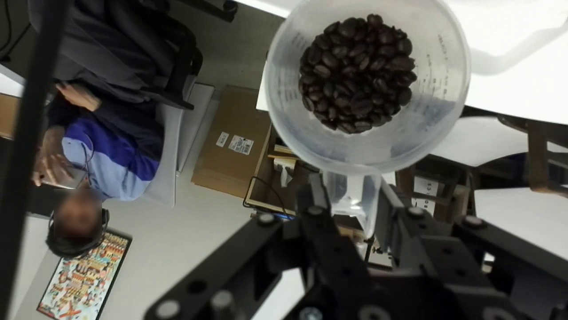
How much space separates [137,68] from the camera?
43.77 inches

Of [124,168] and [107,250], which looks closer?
[124,168]

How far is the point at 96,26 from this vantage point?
98.8 cm

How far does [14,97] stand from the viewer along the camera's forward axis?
46.38 inches

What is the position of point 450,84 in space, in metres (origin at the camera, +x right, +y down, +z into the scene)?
(0.071, -0.032, 0.139)

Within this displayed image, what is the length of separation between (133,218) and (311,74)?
8.501ft

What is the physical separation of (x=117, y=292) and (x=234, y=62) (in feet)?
5.953

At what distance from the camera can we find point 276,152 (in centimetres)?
158.2

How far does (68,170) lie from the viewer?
4.061ft

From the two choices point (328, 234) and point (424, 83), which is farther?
point (424, 83)

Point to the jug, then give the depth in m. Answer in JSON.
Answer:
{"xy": [444, 93], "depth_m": 0.143}

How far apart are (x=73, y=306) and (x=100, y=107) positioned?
194.1 centimetres

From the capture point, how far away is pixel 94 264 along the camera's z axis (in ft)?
7.926

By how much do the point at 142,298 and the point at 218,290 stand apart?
2584 mm

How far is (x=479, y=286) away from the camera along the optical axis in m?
0.082

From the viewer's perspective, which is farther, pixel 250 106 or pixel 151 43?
pixel 250 106

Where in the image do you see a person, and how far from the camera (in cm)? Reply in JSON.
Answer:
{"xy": [111, 146], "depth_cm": 128.2}

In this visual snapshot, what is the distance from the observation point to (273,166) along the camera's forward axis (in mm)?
1787

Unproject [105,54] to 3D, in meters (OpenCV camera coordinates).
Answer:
(-0.559, -0.333, 1.024)
